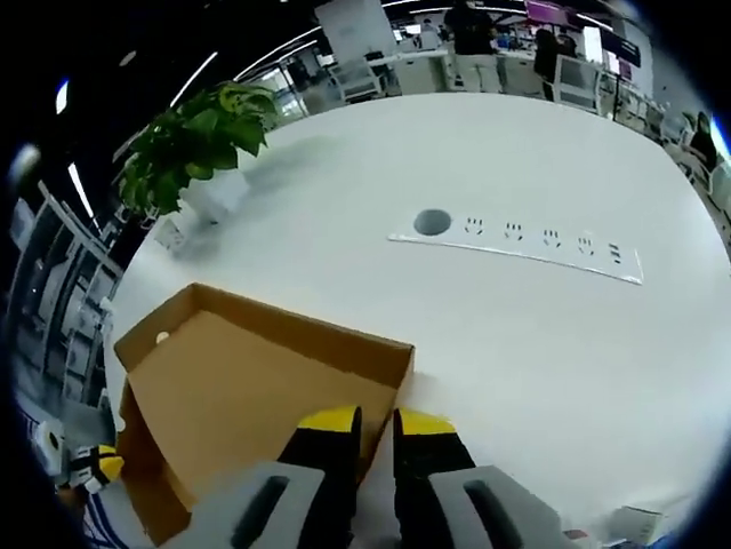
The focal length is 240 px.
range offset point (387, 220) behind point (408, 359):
0.128 meters
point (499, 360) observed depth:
0.162 meters
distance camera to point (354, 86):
2.062 meters
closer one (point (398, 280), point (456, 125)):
point (398, 280)
